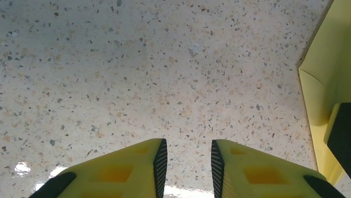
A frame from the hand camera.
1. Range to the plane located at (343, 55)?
8.3 inches
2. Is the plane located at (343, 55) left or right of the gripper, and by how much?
right by 5.7 inches
